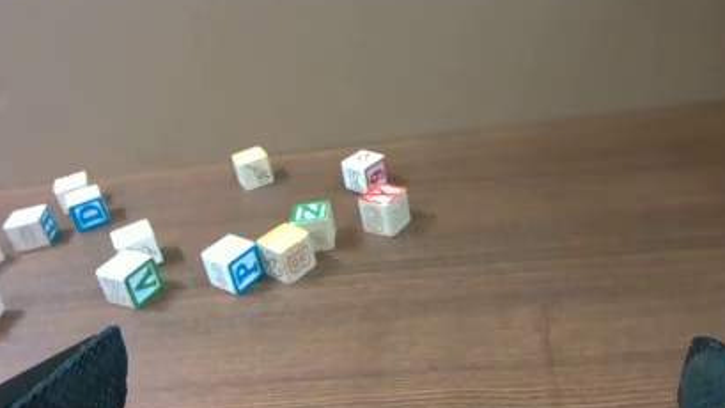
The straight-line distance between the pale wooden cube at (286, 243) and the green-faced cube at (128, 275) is 11.7 centimeters.
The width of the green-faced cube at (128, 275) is 4.4 centimeters.
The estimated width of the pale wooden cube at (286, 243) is 3.8 centimeters.
